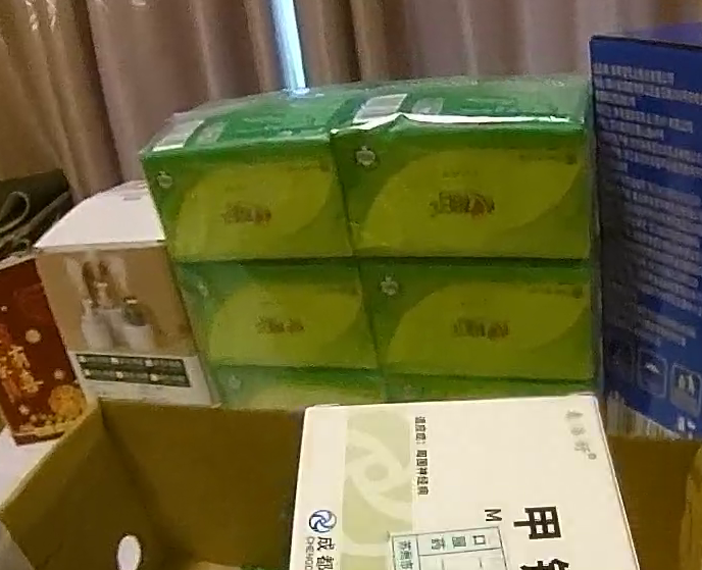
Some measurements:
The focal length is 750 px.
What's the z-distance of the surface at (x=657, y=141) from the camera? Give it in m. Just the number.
0.357
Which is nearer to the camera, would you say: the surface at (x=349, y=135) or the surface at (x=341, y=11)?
surface at (x=349, y=135)
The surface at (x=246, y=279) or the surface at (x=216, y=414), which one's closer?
surface at (x=216, y=414)
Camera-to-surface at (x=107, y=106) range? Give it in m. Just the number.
1.536
